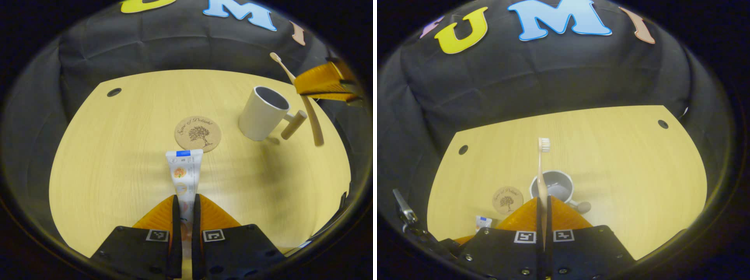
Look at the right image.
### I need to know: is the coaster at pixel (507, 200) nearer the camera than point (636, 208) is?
No

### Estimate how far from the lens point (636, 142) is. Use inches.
About 14.8in

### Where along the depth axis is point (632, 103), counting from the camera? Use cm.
About 57.4cm

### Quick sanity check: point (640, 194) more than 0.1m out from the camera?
Yes

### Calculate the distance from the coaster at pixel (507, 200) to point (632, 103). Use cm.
About 72.8cm

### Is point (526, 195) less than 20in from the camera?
Yes

